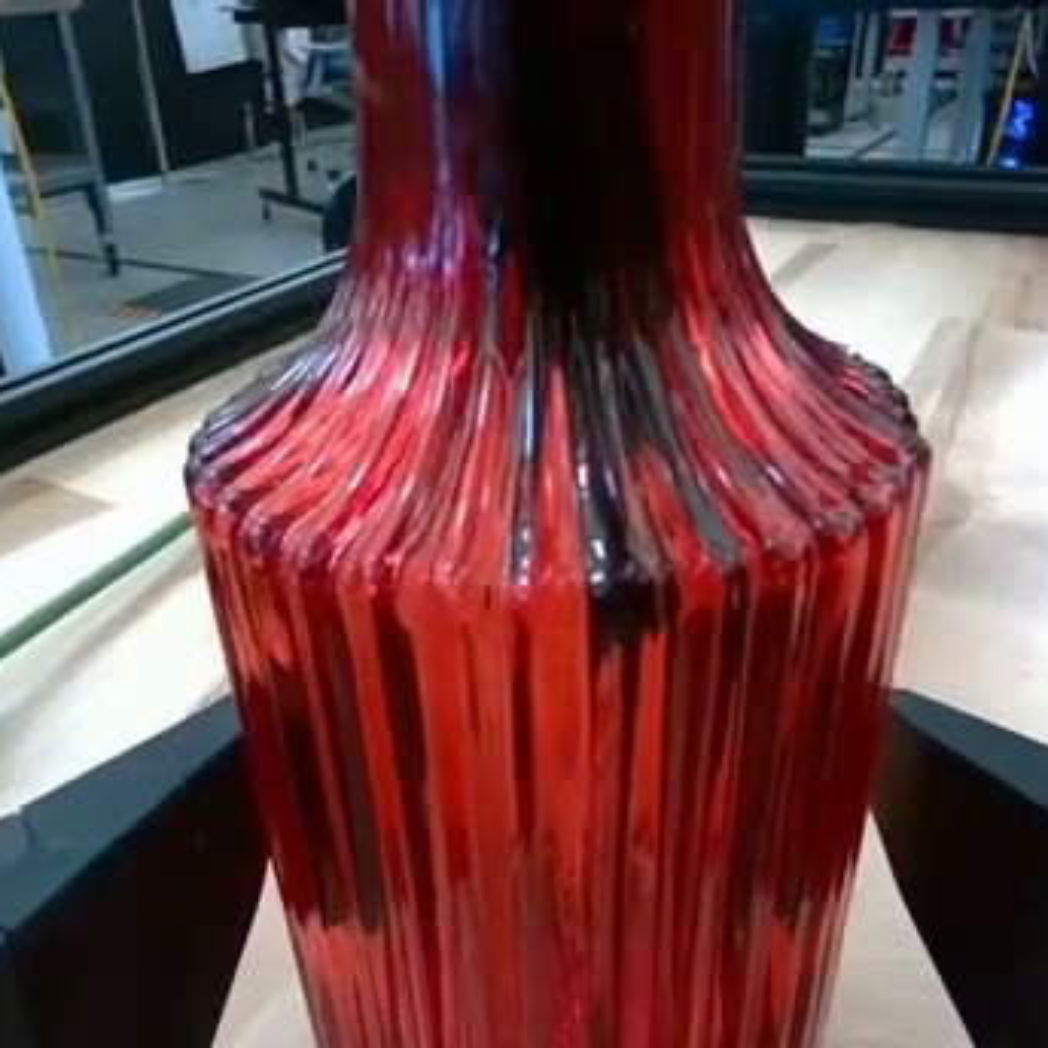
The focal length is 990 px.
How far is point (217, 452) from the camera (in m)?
0.073
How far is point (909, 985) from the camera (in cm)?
12.9
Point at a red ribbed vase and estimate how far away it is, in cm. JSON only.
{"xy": [555, 610], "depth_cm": 6.0}
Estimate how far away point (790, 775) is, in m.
0.071
